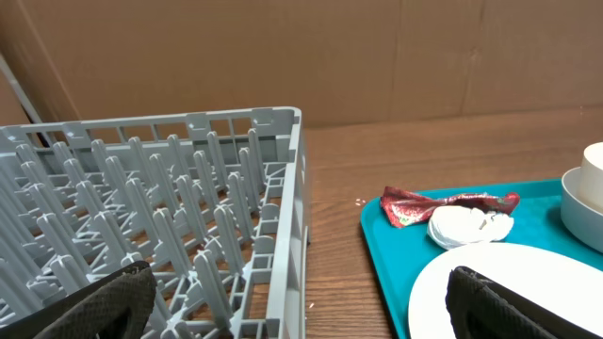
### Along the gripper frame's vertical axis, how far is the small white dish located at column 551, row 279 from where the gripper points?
down: 0.128 meters

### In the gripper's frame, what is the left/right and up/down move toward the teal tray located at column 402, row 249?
right: 0.105 meters, then down: 0.143 meters

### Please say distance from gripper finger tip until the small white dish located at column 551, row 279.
0.281 meters

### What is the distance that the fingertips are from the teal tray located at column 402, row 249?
0.253 meters

